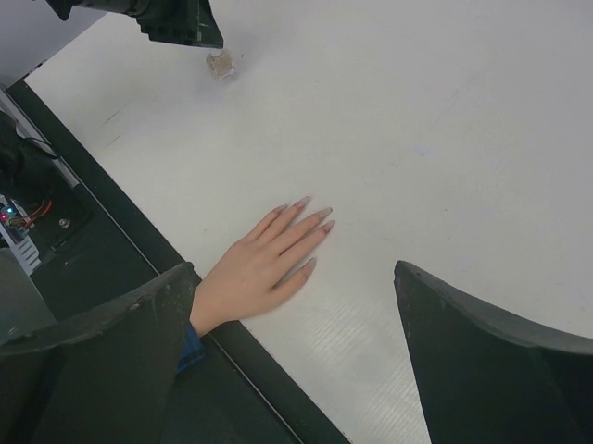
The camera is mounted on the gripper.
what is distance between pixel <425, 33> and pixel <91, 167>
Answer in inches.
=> About 20.7 inches
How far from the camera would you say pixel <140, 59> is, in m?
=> About 0.592 meters
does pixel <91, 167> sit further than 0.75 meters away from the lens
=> No
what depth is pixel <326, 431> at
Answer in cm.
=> About 35.9 centimeters
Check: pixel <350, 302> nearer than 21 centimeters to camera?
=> No
